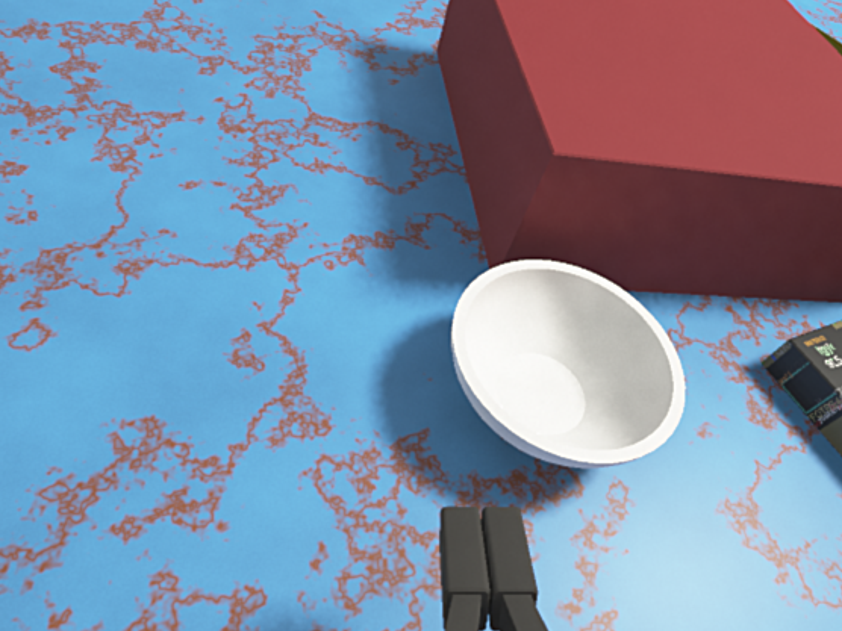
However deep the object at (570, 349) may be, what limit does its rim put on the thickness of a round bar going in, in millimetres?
87 mm
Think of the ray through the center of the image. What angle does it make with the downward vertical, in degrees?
40°
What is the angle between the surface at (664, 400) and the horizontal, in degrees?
76°
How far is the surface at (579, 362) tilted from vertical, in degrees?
50°
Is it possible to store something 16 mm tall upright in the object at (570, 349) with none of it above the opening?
Yes
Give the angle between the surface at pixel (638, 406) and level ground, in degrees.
55°
